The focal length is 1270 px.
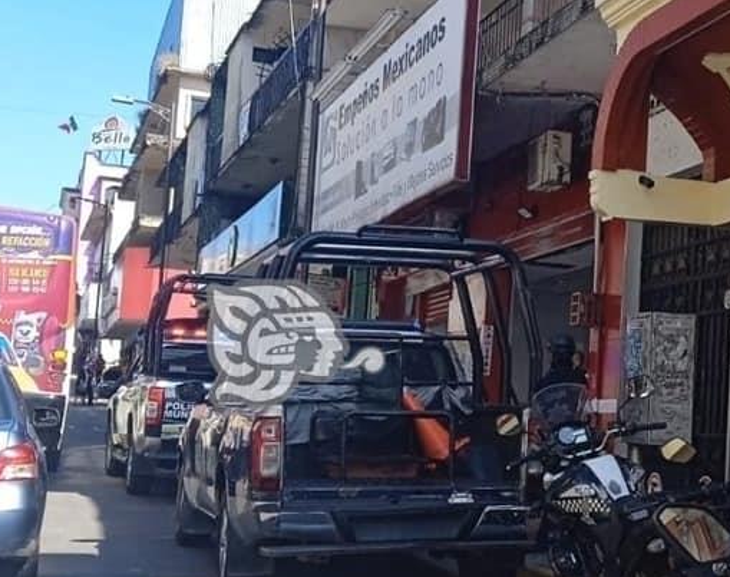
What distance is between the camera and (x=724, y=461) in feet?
32.7

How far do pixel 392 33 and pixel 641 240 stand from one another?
7441mm

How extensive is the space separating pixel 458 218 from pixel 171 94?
88.7 feet

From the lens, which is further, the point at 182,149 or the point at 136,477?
the point at 182,149

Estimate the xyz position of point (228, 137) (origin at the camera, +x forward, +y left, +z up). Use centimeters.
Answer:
(2844, 305, 339)

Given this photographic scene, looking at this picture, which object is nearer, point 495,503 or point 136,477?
point 495,503

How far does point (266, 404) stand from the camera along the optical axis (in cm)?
791

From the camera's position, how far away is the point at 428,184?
13419 millimetres

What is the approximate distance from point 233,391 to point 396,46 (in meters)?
7.34

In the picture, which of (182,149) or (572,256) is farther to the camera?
(182,149)

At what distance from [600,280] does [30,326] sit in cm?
744

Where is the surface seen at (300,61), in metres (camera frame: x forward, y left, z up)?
(22.09, 1.12, 3.96)

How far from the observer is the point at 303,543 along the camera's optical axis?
7.25 meters

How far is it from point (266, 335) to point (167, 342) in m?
5.81

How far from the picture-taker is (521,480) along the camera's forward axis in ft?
25.0

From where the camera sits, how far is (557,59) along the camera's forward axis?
40.0 feet

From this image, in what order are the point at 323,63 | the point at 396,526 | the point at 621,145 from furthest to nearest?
the point at 323,63 > the point at 621,145 > the point at 396,526

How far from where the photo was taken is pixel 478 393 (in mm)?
9168

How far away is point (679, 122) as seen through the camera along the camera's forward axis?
10255 millimetres

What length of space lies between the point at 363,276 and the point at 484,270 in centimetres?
1146

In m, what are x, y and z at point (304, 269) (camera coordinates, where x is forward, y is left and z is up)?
(10.12, 0.48, 0.15)

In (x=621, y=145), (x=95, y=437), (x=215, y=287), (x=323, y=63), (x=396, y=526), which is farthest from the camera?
(x=95, y=437)

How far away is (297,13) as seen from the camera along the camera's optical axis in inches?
1005
